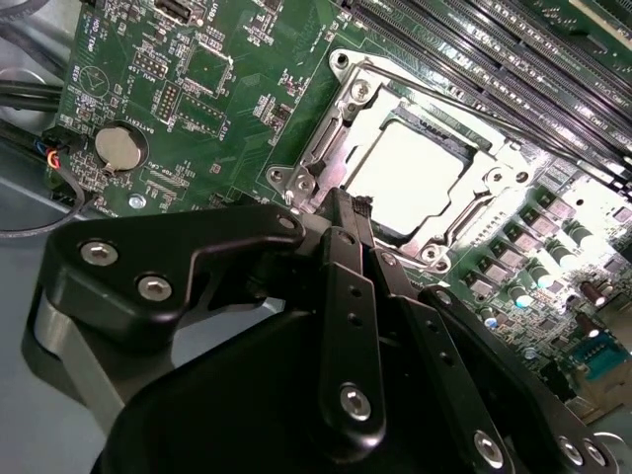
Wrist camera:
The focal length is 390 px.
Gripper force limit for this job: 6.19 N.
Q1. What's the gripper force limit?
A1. 6.19 N

Q2. Is it the case that the cpu at (410, 168) lies farther from the camera than the point at (501, 261)?
A2. No.

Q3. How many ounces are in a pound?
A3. 16 ounces

Q4. Compare the depth of the point at (598, 348) and the point at (341, 148). Which is farther?
A4. The point at (598, 348).

Q5. How much distance lies between the point at (341, 148) and the cpu at (410, 168), point to point? A rough figure will do.
A5. 3 cm.

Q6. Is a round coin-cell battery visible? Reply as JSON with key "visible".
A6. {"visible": true}

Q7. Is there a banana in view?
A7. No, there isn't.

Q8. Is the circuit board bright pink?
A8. No, it's green.

